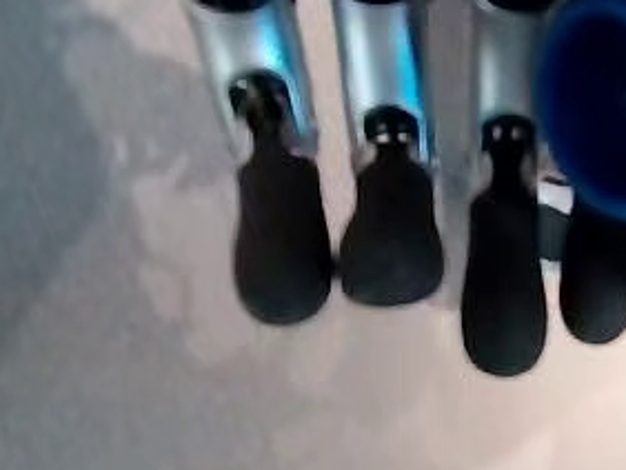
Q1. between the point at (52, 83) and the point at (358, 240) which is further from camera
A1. the point at (52, 83)

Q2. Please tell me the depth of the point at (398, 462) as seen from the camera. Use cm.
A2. 77.6 centimetres

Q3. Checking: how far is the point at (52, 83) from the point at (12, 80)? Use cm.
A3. 2.2 centimetres

